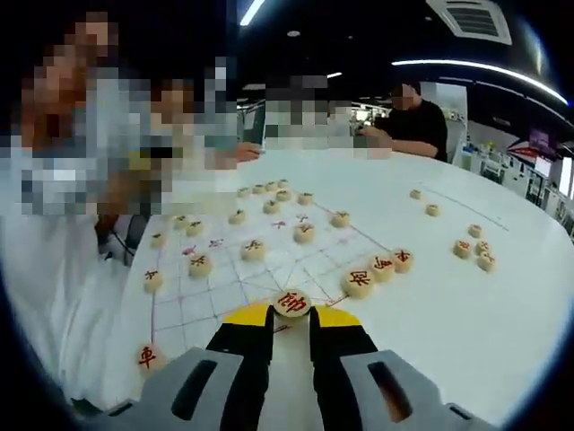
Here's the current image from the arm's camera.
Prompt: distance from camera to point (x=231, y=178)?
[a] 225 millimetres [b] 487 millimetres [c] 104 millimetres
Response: b

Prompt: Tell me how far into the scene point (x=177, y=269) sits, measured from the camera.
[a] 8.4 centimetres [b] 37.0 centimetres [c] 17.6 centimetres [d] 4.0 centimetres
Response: c

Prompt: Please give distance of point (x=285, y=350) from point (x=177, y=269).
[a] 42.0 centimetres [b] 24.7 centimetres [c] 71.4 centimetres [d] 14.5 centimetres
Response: d

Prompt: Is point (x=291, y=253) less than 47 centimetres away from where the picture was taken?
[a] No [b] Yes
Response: b

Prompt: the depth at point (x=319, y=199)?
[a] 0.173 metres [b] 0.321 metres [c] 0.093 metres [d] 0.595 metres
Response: b

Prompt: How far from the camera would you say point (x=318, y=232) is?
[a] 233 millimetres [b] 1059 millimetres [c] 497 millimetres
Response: a

